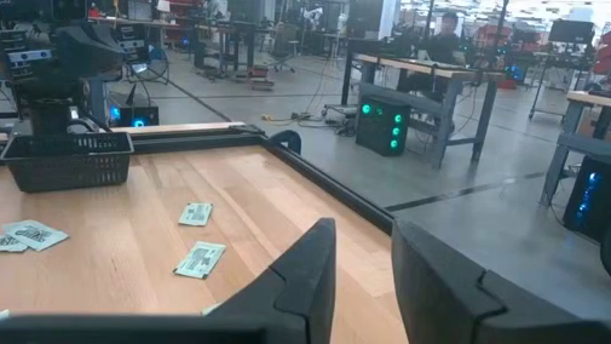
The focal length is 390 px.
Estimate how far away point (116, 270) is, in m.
0.394
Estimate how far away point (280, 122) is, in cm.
381.7
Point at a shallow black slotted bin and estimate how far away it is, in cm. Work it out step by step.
Location: (71, 160)
Opposite edges: (66, 136), (68, 188)
Size in pixels = √((68 − 66)² + (188 − 136)²) = 52 px
True size ≈ 7.4 cm
Depth = focal length × true size / size in pixels = 390 × 7.4 / 52 = 55.5 cm
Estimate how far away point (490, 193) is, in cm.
298.0
